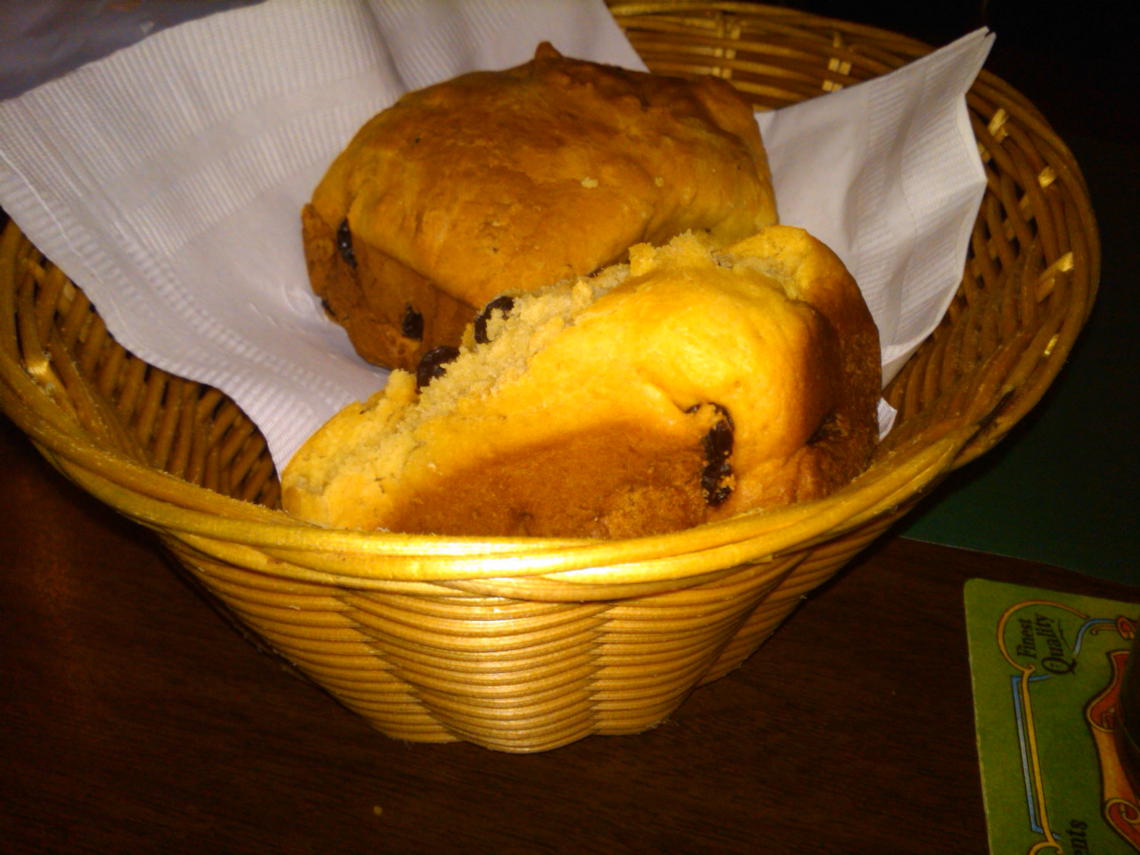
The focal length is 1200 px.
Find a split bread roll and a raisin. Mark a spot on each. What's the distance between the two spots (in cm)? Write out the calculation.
Split bread roll: pixel (619, 404), depth ≈ 21.0 cm
Raisin: pixel (717, 460), depth ≈ 21.5 cm
Gap across the image ≈ 2.0 cm
Depth gap = 21.5 - 21.0 = 0.5 cm
Distance = √(gap across the image² + depth gap²) = √(2.0² + 0.5²) = 2.1 cm
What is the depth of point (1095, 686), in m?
0.242
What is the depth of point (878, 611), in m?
0.259
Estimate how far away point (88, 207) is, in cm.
27.1
